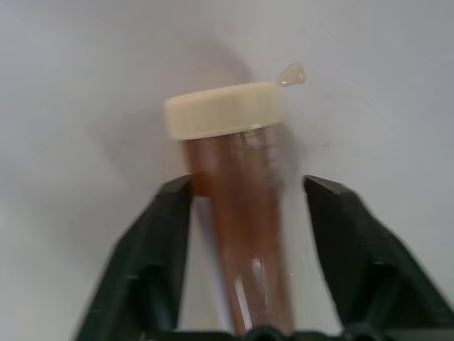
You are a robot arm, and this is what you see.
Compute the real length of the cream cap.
3.7 cm

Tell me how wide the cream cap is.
1.3 cm

